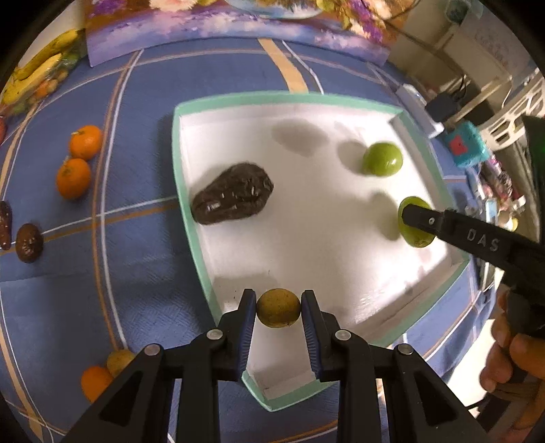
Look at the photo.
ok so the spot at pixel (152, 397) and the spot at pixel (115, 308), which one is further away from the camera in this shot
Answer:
spot at pixel (115, 308)
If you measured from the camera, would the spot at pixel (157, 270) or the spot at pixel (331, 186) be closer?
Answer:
spot at pixel (157, 270)
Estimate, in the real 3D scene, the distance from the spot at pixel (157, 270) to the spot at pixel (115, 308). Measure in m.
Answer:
0.046
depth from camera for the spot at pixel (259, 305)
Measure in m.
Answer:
0.114
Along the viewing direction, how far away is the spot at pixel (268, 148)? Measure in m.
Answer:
0.170
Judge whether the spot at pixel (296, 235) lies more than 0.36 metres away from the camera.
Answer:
No
